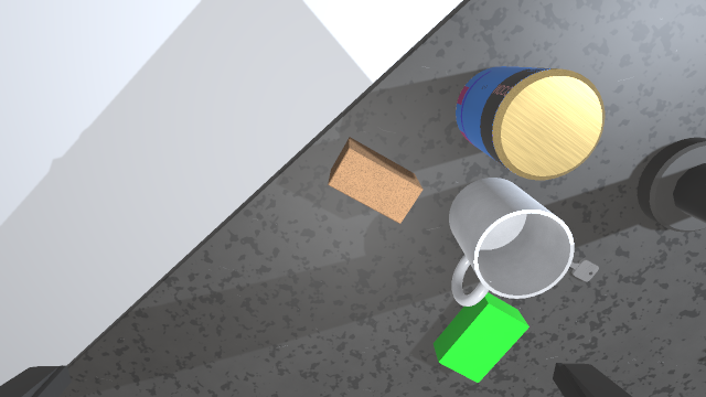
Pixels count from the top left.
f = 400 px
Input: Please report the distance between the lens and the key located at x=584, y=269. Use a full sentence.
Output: The key located at x=584, y=269 lies at roughly 41.7 centimetres from the camera.
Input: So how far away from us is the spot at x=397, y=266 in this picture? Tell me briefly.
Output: The depth at the spot at x=397, y=266 is 41.9 centimetres.
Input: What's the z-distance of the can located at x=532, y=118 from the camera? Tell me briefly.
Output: The depth at the can located at x=532, y=118 is 26.0 centimetres.
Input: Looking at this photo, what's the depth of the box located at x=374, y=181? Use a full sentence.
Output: In camera coordinates, the box located at x=374, y=181 has a depth of 33.5 centimetres.
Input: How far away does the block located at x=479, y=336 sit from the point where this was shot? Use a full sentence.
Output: The block located at x=479, y=336 has a depth from the camera of 41.3 centimetres.
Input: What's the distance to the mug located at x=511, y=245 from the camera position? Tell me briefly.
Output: The depth at the mug located at x=511, y=245 is 40.0 centimetres.
